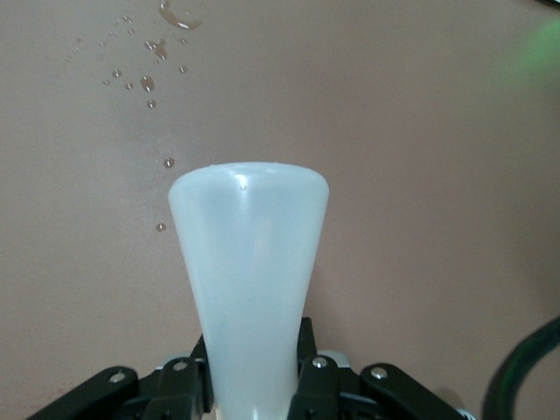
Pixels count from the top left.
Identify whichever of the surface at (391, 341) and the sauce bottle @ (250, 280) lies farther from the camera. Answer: The surface at (391, 341) is deeper.
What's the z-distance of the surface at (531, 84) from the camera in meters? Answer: 0.428 metres from the camera.
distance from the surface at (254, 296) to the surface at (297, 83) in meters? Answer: Looks like 0.327 metres.
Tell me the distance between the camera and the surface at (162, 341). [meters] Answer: Maybe 0.304 metres.
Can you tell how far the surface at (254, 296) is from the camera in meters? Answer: Roughly 0.117 metres.
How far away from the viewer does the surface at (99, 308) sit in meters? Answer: That's 0.306 metres.
